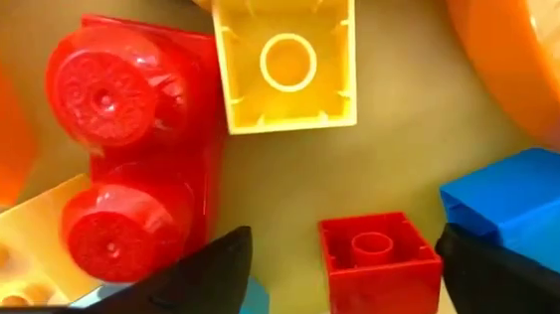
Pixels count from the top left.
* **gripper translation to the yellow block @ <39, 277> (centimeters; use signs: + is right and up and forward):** (-9, 0, -2)
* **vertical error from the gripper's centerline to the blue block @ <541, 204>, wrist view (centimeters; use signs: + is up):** 2
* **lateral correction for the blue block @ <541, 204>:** right
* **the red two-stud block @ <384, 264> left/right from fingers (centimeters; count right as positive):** 1
